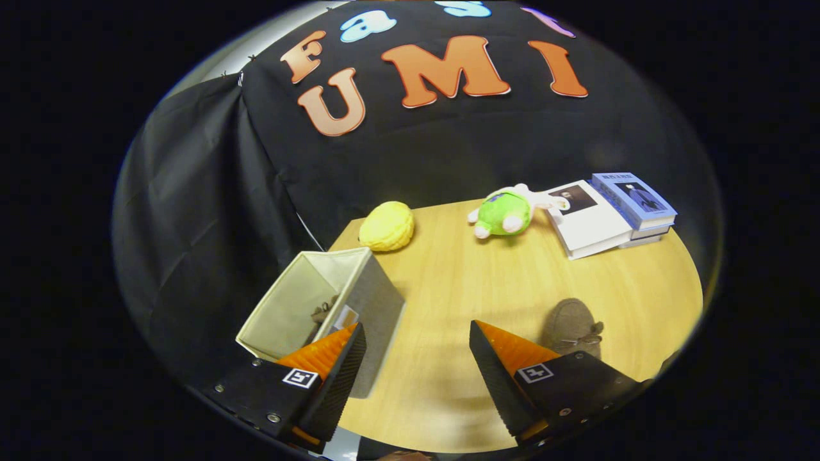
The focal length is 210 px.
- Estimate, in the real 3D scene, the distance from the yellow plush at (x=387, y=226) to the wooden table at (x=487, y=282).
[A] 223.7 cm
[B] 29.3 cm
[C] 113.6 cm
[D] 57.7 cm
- [B]
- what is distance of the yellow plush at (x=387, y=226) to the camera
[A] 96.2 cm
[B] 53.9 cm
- [B]
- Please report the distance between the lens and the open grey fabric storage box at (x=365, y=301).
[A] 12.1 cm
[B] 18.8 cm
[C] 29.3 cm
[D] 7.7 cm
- [C]
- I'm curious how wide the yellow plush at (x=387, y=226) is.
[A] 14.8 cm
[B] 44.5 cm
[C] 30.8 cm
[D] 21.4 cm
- [A]
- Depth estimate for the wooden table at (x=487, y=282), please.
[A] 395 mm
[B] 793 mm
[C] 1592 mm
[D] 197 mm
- [A]
